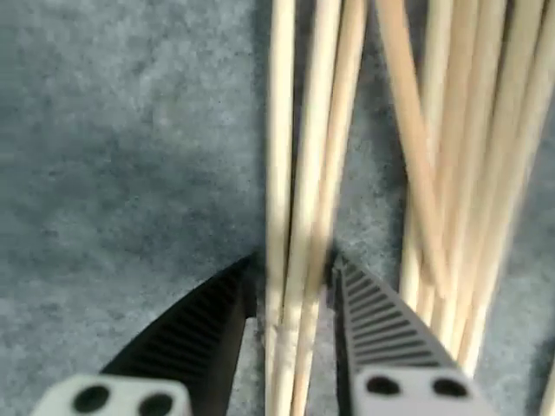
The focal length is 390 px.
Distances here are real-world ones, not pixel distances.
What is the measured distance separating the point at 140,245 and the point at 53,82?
49 mm

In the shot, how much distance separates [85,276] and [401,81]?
0.354ft

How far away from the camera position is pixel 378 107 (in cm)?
11.2

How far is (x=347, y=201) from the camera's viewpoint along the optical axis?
0.124 meters

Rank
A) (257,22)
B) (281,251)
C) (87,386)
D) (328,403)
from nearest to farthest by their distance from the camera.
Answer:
(87,386), (257,22), (281,251), (328,403)

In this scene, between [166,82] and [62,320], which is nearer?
[166,82]

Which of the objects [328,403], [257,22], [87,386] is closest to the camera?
[87,386]

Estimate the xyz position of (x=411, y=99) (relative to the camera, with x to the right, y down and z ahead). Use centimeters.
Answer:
(3.5, -2.8, 10.2)

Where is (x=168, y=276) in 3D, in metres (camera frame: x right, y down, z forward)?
(-0.034, 0.021, 0.122)

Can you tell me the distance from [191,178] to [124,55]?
35 millimetres

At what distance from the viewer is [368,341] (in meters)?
0.088

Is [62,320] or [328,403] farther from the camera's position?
[328,403]

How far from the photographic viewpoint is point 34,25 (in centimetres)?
9.6

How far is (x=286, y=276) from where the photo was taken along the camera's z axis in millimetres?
128

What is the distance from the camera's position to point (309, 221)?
11.8 centimetres

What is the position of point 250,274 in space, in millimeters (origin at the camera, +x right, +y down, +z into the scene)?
(-8, 21, 122)

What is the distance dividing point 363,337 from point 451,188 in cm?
5.5

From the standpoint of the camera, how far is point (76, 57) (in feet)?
0.322

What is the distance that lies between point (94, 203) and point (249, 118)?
5.1 centimetres

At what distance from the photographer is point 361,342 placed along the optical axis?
0.289 feet

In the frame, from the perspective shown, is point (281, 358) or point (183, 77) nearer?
point (183, 77)

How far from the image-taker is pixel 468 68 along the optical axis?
103mm

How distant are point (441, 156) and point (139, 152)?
3.36 inches
